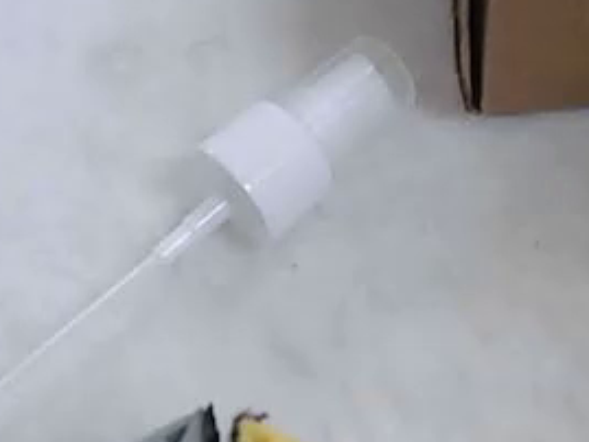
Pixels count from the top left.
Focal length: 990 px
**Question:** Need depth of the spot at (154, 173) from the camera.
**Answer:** 204 mm

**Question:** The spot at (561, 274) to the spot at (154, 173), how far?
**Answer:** 84 mm

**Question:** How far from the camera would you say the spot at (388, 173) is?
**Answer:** 199 mm

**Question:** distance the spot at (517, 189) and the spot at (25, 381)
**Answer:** 102 mm

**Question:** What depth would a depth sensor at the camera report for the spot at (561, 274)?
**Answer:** 186 mm

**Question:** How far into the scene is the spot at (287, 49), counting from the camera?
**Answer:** 216 mm

